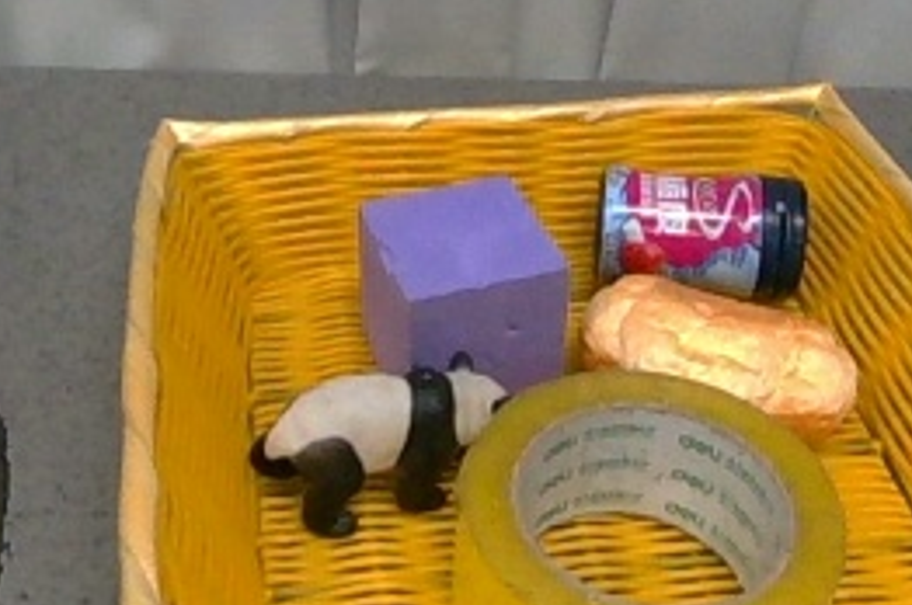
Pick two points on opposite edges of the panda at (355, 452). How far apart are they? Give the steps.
True size ≈ 7.5 cm
Edges: (271, 479), (491, 411)
Size in the image = √((491 - 271)² + (479 - 411)²) = 230 px
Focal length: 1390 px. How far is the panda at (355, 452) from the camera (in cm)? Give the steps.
Distance from the camera = focal length · true size / size in the image = 1390 · 7.5 / 230 = 45.3 cm
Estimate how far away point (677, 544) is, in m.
0.45
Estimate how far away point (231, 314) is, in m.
0.52
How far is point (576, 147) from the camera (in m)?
0.57
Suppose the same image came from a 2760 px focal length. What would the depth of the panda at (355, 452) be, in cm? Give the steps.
Distance from the camera = focal length · true size / size in the image = 2760 · 7.5 / 230 = 90.0 cm
